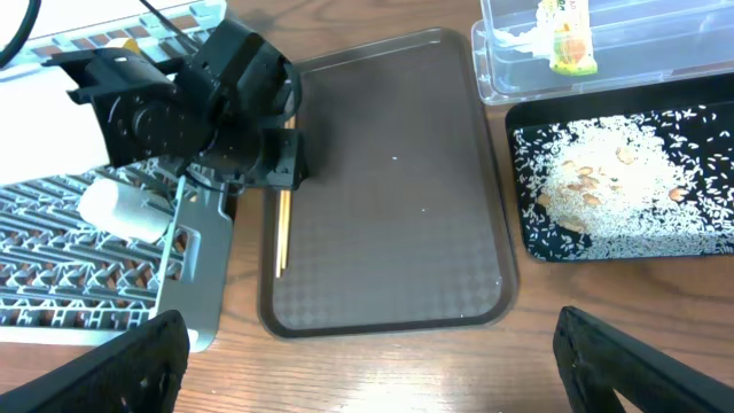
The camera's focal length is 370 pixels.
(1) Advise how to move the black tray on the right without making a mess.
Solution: Keep it level and move slowly.
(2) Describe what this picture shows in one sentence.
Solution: A black robot arm reaches over a dark tray holding thin sticks on a wooden table, with a grey slatted rack, a clear plastic bin and a black tray of rice-like grains around it.
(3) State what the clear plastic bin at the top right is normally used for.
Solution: Storing or holding items.
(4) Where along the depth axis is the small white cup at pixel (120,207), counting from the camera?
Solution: 45.4 centimeters.
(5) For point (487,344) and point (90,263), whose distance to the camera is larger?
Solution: Point (90,263).
